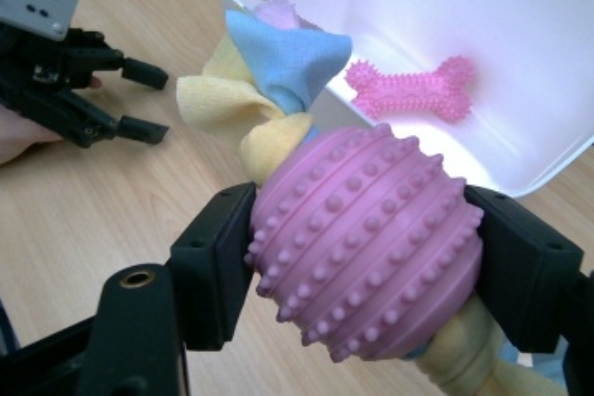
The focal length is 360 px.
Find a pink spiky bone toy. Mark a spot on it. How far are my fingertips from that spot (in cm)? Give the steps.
Where the fingertips would meet: pixel (357, 218), depth ≈ 11.2 cm
Pink spiky bone toy: pixel (431, 91), depth ≈ 31.9 cm
Forward = object depth − fingertip depth = 31.9 − 11.2 = 20.7 cm
Right of the fingertips ≈ 8.2 cm
Down from the fingertips ≈ -10.1 cm
Distance = √(forward² + right² + down²) = √(20.7² + 8.2² + (-10.1)²) = 24.4 cm
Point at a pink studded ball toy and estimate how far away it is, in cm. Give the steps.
Position in the image: (367, 245)
Opposite edges: (283, 166), (446, 320)
Size in pixels = √((446 − 283)² + (320 − 166)²) = 224 px
Physical size ≈ 5.0 cm
Depth = focal length × physical size ÷ size in pixels = 360 × 5.0 ÷ 224 = 8.0 cm
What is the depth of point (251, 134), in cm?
9.4
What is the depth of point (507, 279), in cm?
7.5
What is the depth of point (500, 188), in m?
0.311
